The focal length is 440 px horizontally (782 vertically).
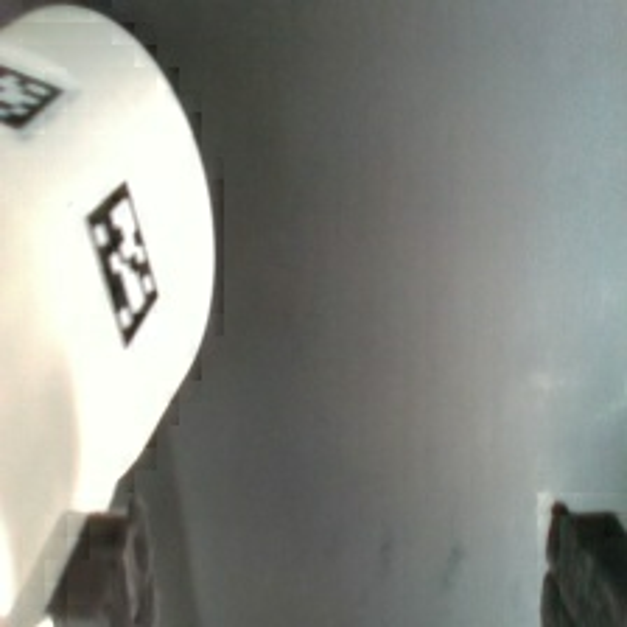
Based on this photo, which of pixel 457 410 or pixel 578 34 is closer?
pixel 578 34

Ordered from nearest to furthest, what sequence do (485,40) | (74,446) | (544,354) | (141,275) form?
(74,446), (141,275), (485,40), (544,354)

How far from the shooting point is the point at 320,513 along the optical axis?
191 millimetres

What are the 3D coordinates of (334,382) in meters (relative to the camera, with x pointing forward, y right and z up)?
(0.178, 0.007, -0.017)

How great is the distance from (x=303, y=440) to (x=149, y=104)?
93 millimetres

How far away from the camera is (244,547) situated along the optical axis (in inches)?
7.61

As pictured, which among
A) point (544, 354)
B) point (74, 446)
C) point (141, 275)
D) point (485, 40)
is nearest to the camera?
point (74, 446)

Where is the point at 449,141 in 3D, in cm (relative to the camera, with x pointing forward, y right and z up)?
(15.9, 4.7, 3.4)

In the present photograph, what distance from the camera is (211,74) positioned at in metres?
0.15

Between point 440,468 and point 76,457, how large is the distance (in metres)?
0.14

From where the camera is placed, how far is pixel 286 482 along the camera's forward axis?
0.614 ft

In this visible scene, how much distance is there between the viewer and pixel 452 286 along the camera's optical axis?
0.17 meters

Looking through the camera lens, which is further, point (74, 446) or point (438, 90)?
point (438, 90)

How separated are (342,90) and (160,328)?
0.08 metres

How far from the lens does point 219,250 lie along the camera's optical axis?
0.17 meters

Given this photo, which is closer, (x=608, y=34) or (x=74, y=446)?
(x=74, y=446)

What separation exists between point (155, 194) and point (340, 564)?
0.390 ft

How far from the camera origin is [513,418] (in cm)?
18.3

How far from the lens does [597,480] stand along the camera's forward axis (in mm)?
190

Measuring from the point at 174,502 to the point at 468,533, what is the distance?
12.7 centimetres

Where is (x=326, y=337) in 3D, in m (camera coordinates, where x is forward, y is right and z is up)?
(0.174, 0.003, -0.006)

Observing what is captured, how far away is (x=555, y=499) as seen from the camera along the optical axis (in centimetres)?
19.1

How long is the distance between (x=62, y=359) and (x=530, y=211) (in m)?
0.15
